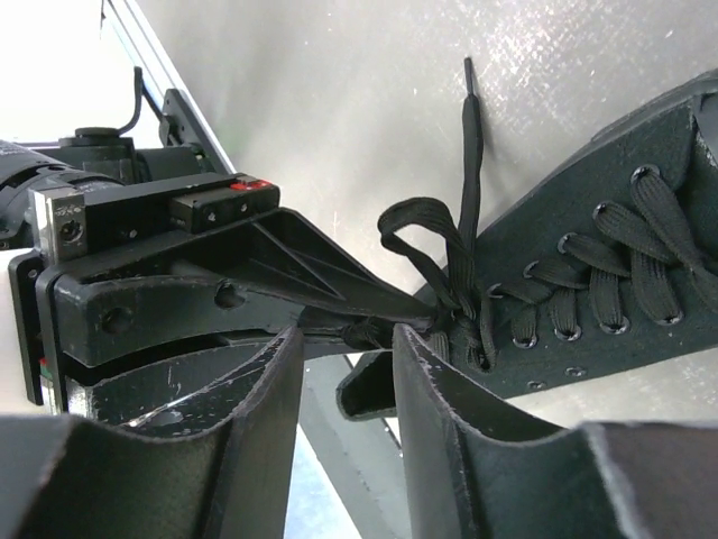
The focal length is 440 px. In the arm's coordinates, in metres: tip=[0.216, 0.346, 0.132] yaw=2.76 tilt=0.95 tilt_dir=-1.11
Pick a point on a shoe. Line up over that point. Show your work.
Shoe: at (591, 281)
Spot straight below the gripper: (374, 322)
Offset right in the picture ≈ 0.054 m
Offset up in the picture ≈ 0.016 m
Picture right, in the arm's axes = (cos(yaw), sin(yaw)) = (cos(2.76), sin(2.76)) = (-0.928, 0.372)
Picture up, in the arm's axes = (-sin(yaw), cos(yaw)) = (-0.372, -0.928)
Move = offset right × picture right + offset up × picture up = 0.054 × (-0.928, 0.372) + 0.016 × (-0.372, -0.928) = (-0.056, 0.005) m
New position = tip + move = (0.216, 0.346) + (-0.056, 0.005) = (0.160, 0.351) m
Distance to move = √((-0.056)² + 0.005²) = 0.056 m
Lined up already (within 0.02 m)? 0.056 ≥ 0.02, so no
